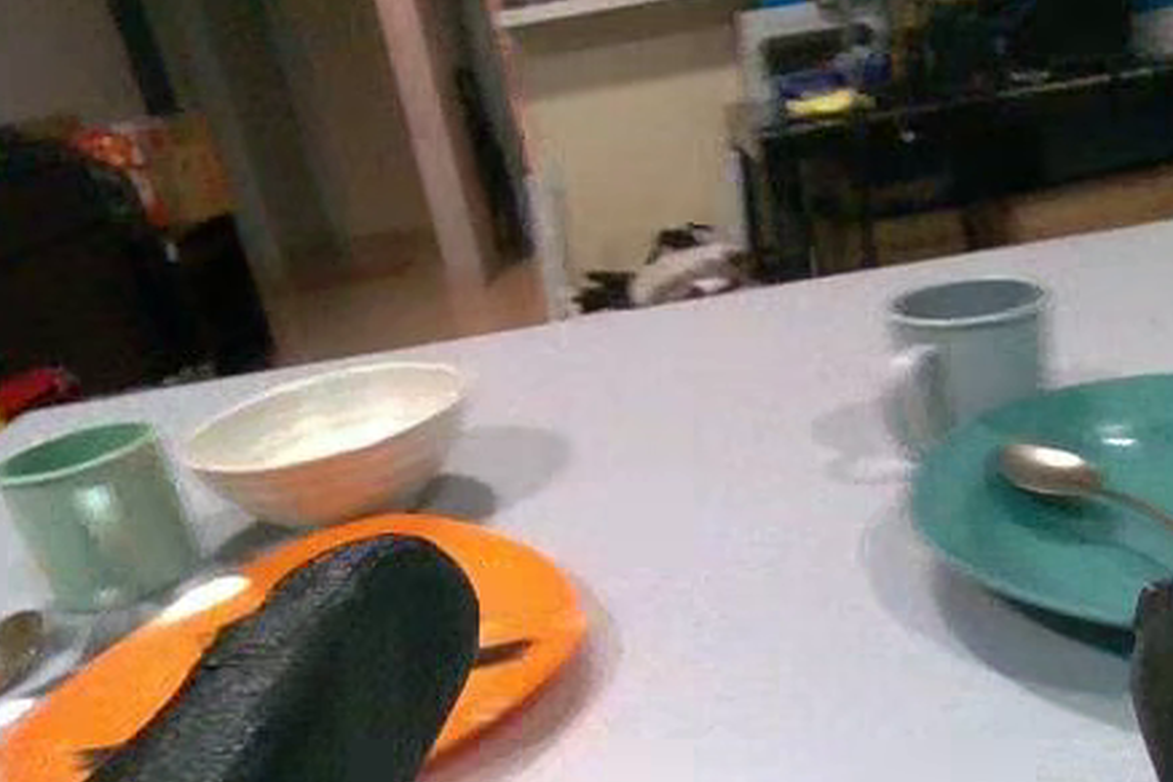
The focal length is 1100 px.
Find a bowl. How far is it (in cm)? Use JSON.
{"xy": [261, 445], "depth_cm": 62.2}
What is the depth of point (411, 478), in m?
0.565
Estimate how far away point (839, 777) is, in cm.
34.7
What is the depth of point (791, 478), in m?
0.560
